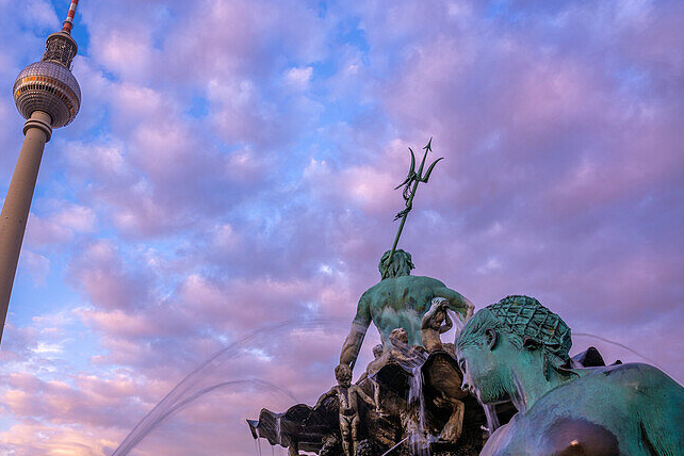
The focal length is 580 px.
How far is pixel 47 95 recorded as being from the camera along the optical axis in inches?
2701

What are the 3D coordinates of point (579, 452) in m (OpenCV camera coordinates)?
(0.66, 0.64, 1.67)

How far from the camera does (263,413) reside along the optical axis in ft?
19.5

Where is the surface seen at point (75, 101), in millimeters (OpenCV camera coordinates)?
(-34001, -15823, 71652)

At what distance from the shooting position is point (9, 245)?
56615 mm

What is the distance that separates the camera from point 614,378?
1855 millimetres

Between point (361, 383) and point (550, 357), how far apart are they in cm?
378

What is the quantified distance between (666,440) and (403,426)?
149 inches

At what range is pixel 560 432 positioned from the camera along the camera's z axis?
69.0 inches

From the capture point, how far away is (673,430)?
174 cm

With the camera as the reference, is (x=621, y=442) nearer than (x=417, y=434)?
Yes

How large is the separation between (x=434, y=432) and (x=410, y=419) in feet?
1.41

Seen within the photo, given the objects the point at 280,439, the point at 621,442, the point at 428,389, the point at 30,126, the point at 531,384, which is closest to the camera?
the point at 621,442

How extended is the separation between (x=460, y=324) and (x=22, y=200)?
210 ft

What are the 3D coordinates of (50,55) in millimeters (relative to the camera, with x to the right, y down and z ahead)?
(-38712, -22543, 74980)

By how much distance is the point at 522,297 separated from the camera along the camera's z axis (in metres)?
2.25

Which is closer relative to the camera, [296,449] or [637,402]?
[637,402]

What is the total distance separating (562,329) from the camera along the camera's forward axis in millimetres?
2156

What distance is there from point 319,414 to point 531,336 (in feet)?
13.4

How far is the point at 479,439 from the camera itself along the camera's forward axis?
472cm

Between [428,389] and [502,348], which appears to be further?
[428,389]

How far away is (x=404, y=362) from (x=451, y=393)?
710mm

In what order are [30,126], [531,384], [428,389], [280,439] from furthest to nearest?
1. [30,126]
2. [280,439]
3. [428,389]
4. [531,384]
